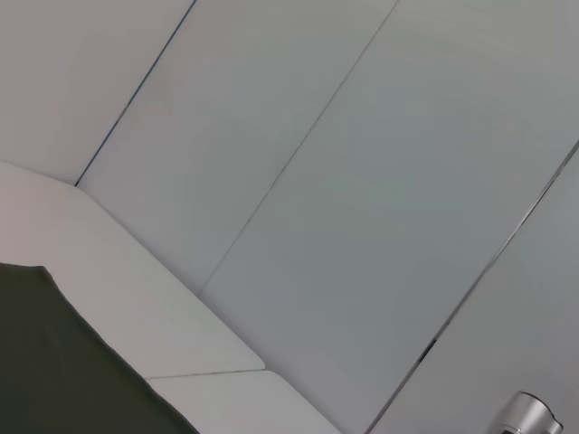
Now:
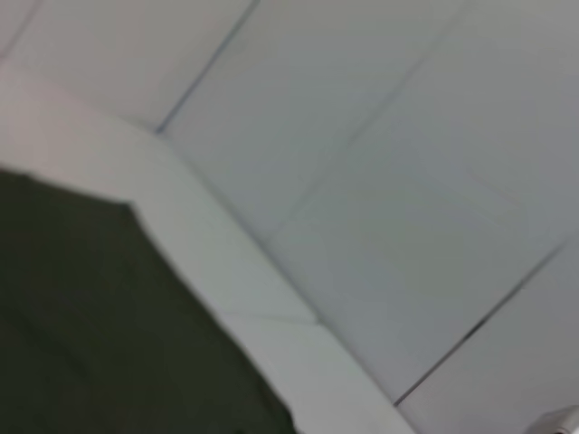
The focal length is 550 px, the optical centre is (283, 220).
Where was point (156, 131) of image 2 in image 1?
[73, 184]
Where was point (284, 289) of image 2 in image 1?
[226, 338]
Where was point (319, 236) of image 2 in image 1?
[258, 276]
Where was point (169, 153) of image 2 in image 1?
[88, 205]
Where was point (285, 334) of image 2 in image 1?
[231, 388]
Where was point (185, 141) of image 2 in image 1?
[105, 191]
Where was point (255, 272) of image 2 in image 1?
[193, 323]
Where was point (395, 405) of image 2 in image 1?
out of view
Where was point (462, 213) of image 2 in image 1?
[399, 236]
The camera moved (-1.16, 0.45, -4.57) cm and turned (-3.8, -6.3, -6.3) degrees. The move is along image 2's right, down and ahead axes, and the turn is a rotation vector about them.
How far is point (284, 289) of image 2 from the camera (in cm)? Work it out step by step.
In image 1: (226, 338)
Lens distortion: small
Corrected for the turn = (226, 338) rotated by (3.8, 6.3, 6.3) degrees = (277, 296)
Disparity in x = 277 - 284 = -7 px, too small to triangulate
Depth by eye ≈ 99.1 cm
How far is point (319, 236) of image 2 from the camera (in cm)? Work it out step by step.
In image 1: (258, 276)
Lens distortion: small
Corrected for the turn = (258, 276) rotated by (3.8, 6.3, 6.3) degrees = (314, 240)
Disparity in x = 314 - 319 = -5 px, too small to triangulate
Depth by eye ≈ 103.2 cm
